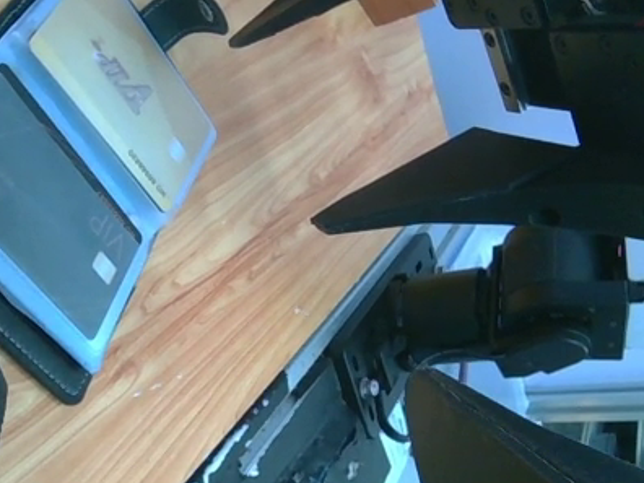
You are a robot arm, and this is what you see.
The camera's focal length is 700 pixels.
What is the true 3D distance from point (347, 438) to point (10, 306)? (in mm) roughly 250 mm
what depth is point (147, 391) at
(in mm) roughly 272 mm
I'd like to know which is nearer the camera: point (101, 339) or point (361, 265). point (101, 339)
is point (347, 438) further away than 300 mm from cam yes
